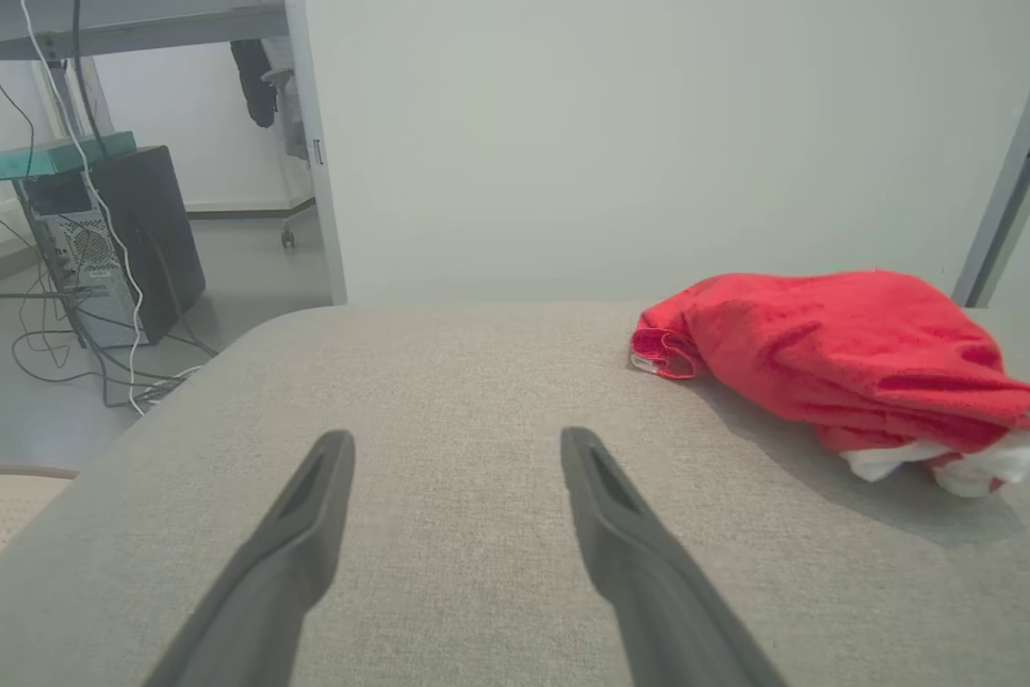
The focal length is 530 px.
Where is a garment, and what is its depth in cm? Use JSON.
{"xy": [849, 357], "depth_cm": 24.6}
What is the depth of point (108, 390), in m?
1.367
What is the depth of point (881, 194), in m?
0.723
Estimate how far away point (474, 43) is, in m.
0.693
